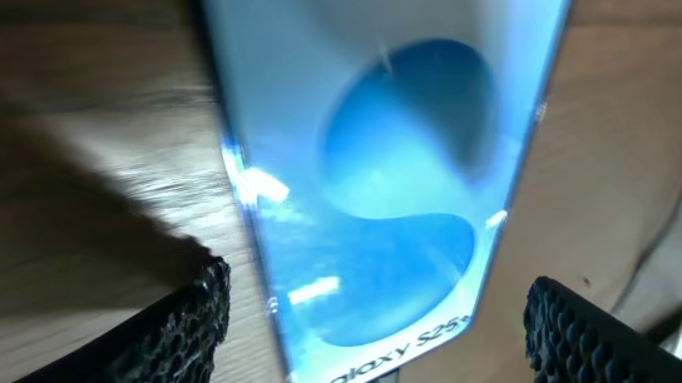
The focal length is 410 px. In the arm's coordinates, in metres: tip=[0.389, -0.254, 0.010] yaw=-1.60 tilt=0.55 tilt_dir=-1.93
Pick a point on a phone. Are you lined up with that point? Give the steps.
Phone: at (385, 31)
Going straight down, the gripper lands at: (339, 254)
Error right in the image ≈ 0.011 m
Error up in the image ≈ 0.058 m
Image right, in the arm's axes = (cos(yaw), sin(yaw)) = (cos(-1.60), sin(-1.60)) = (-0.029, -1.000)
Image up, in the arm's axes = (-sin(yaw), cos(yaw)) = (1.000, -0.029)
Move = error right × image right + error up × image up = 0.011 × (-0.029, -1.000) + 0.058 × (1.000, -0.029) = (0.058, -0.013) m
Target = tip + move = (0.389, -0.254) + (0.058, -0.013) = (0.447, -0.267) m
Length of the move = √(0.058² + (-0.013)²) = 0.059 m
Lined up (within 0.02 m)? 0.059 ≥ 0.02, so no
